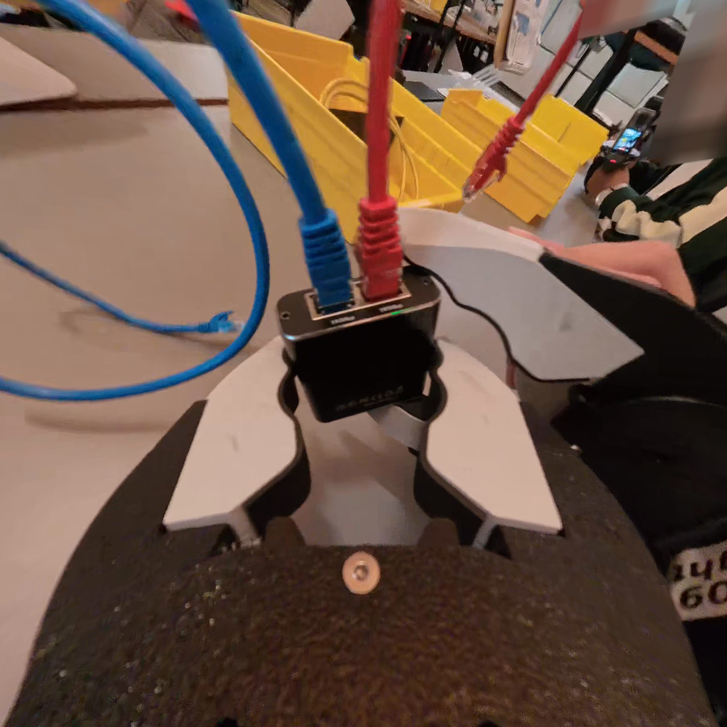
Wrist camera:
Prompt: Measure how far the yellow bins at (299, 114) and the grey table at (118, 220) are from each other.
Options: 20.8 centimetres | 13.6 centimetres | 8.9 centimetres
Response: 20.8 centimetres

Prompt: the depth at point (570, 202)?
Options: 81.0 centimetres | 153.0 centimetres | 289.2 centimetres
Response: 81.0 centimetres

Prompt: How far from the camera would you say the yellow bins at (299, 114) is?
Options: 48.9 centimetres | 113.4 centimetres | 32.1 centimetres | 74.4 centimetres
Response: 32.1 centimetres

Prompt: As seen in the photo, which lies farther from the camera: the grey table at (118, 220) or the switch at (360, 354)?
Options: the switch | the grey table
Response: the grey table

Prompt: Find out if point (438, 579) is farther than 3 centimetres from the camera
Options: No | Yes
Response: Yes

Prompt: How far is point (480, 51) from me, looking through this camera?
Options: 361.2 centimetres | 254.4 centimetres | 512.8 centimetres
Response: 361.2 centimetres

